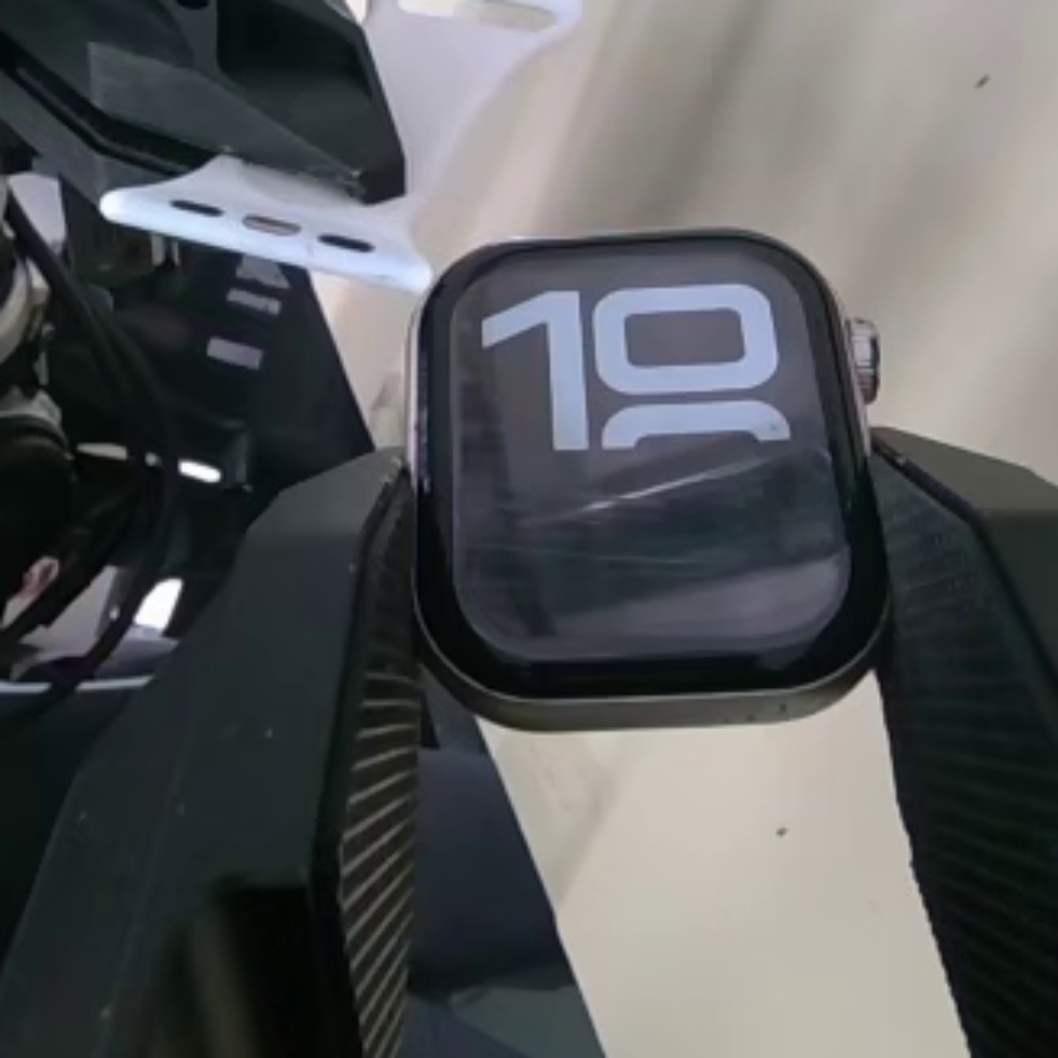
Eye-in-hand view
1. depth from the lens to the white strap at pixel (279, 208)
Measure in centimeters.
11.2 cm
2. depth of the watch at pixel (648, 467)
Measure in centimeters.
9.5 cm
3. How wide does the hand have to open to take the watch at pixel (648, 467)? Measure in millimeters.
33 mm
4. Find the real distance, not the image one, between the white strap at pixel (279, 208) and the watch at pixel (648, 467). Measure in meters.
0.041 m
